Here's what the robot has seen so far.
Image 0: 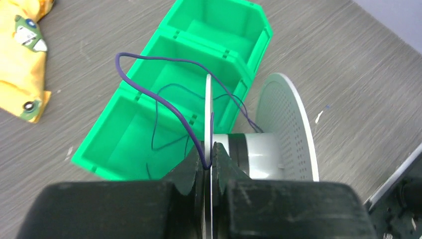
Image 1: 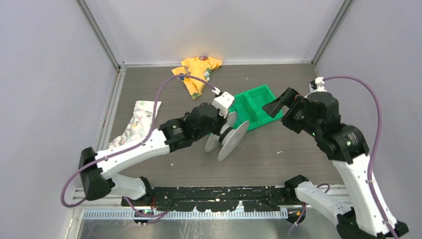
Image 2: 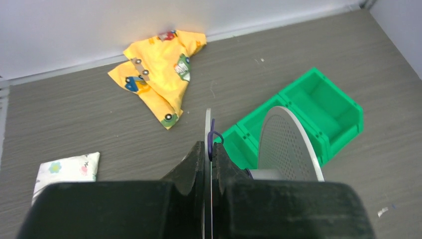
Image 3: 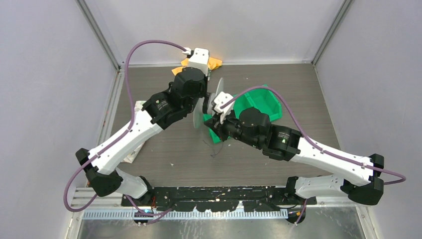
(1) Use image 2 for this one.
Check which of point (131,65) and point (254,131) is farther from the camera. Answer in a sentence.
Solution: Point (131,65) sits farther back.
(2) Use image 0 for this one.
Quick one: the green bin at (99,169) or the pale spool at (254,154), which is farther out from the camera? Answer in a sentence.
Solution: The green bin is the farther one.
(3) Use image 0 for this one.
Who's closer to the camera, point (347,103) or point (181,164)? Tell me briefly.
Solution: point (181,164)
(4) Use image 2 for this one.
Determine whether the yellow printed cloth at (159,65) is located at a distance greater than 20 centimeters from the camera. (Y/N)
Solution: Y.
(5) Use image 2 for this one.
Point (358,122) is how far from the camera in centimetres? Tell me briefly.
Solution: Maybe 47.8 centimeters.
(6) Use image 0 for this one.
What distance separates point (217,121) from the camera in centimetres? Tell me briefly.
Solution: 38.3 centimeters, roughly.
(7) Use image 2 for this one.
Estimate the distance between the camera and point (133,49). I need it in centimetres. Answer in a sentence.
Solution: It's roughly 61.6 centimeters from the lens.
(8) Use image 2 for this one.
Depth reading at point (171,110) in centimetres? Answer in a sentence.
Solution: It's roughly 53.9 centimeters from the lens.
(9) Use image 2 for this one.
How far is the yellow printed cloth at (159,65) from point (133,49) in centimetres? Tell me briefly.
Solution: Looks like 9.9 centimeters.
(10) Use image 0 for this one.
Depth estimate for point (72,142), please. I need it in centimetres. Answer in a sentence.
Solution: The depth is 36.7 centimeters.
